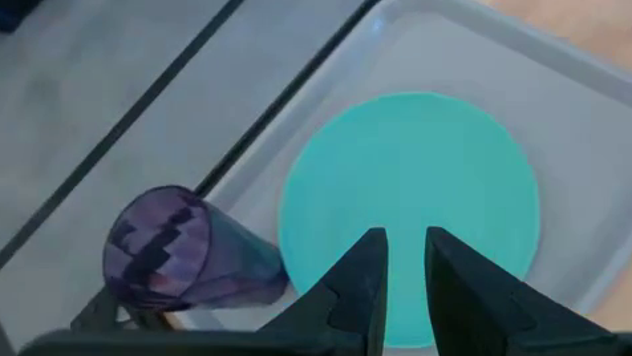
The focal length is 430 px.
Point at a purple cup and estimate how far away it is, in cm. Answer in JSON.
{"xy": [187, 261], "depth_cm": 33.6}
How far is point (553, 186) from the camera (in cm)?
39.9
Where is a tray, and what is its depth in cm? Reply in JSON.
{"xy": [603, 130], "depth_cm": 40.4}
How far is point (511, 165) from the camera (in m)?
0.41
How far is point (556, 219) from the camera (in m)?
0.39
